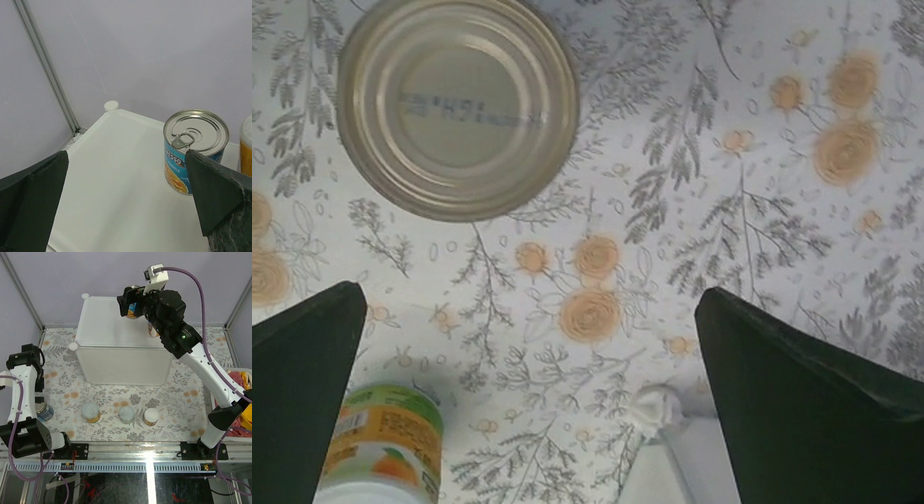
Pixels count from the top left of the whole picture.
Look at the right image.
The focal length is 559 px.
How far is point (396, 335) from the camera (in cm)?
34.6
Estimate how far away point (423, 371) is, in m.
0.357
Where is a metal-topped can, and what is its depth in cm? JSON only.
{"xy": [456, 94], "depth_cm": 18.9}
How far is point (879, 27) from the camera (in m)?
0.303
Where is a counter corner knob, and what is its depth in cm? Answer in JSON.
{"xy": [653, 410], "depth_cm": 37.1}
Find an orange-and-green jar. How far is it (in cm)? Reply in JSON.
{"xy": [379, 480], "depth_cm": 28.4}
